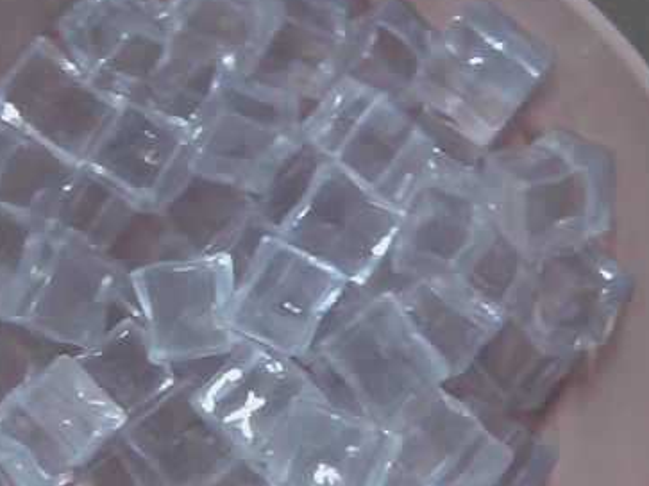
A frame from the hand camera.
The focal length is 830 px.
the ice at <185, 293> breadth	2.0 cm
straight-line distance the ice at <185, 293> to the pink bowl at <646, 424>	11.4 cm
